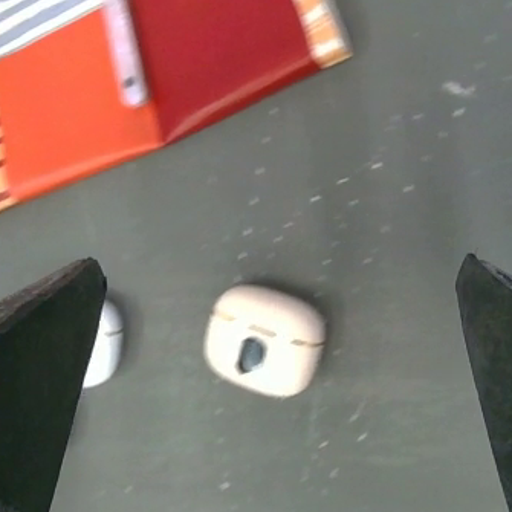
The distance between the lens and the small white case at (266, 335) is 26.5 centimeters.
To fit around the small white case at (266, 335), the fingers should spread 5.4 centimeters.
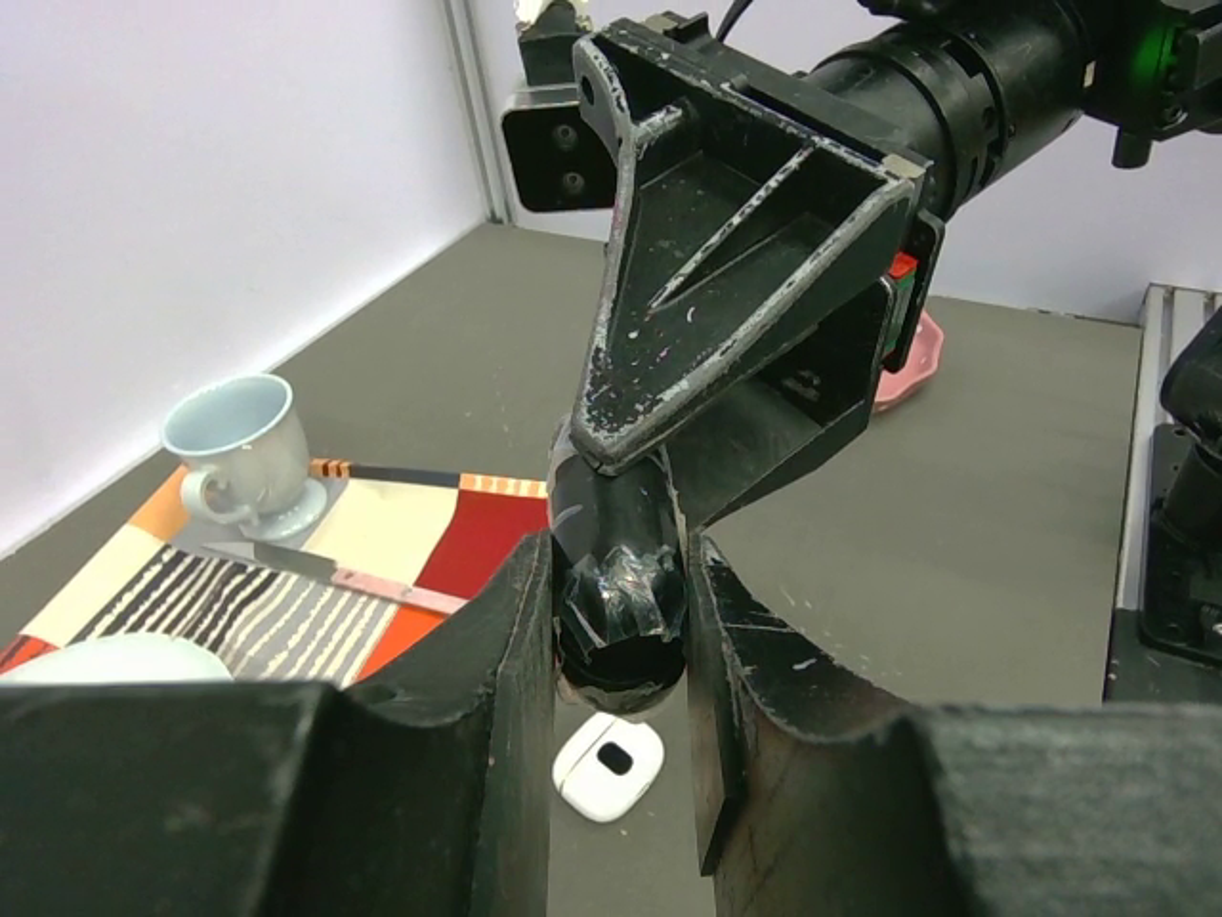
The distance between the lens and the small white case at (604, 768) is 36.1 centimeters.
